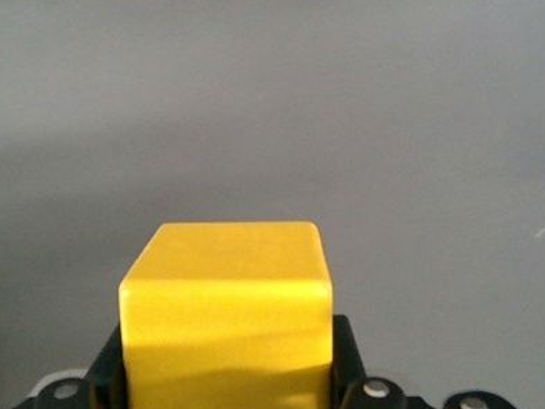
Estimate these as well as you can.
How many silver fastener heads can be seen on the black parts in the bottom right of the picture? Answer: Two
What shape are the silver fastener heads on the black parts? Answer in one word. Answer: Round
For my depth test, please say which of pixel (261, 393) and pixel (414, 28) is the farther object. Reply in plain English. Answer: Pixel (414, 28) is further.
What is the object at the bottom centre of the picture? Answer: It is a yellow block with smooth, rounded edges.
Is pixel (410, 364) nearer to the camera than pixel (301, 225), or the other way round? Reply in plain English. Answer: Pixel (301, 225), it seems.
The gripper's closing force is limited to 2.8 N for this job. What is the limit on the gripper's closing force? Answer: The closing force is limited to 2.8 N.
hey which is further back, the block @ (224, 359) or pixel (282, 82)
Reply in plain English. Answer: Probably pixel (282, 82).
